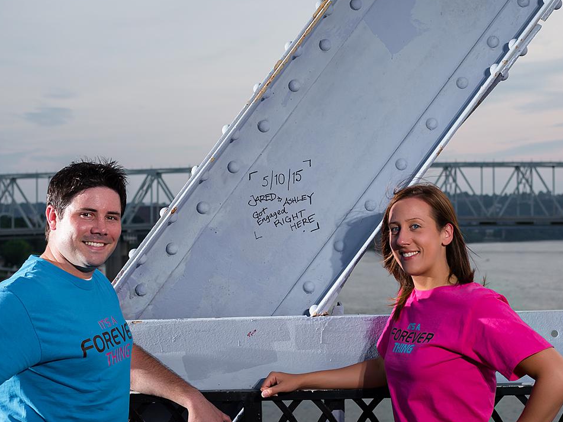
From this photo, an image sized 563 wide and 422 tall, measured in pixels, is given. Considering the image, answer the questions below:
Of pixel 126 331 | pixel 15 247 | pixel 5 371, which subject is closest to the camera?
pixel 5 371

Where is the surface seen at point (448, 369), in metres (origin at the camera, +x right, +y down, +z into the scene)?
(0.55, 0.53, 2.23)

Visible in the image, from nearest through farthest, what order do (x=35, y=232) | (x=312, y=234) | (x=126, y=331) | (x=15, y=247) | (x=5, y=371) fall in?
(x=5, y=371), (x=126, y=331), (x=312, y=234), (x=35, y=232), (x=15, y=247)

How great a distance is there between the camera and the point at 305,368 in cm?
278

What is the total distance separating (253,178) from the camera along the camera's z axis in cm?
284

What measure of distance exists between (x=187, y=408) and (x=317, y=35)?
1.59m

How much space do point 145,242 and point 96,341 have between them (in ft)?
2.16

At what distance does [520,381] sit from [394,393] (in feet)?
2.82

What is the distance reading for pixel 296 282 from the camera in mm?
2860

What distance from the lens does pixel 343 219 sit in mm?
2859

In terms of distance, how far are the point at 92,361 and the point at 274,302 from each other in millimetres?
884

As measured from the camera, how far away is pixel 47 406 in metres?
2.16

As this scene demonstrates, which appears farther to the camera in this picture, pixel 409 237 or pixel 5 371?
pixel 409 237

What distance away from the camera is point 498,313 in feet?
7.21

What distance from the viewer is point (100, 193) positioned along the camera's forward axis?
2333mm

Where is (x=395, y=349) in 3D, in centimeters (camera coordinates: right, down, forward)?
(41, 49, 239)

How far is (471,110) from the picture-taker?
9.28 ft

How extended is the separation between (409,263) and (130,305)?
3.95ft

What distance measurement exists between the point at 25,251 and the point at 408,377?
225 ft

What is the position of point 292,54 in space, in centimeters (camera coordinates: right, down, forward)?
(4, -65, 280)

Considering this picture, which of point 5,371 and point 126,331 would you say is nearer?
point 5,371

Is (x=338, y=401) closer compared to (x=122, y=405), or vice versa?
(x=122, y=405)

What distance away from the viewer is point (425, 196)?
8.15 feet
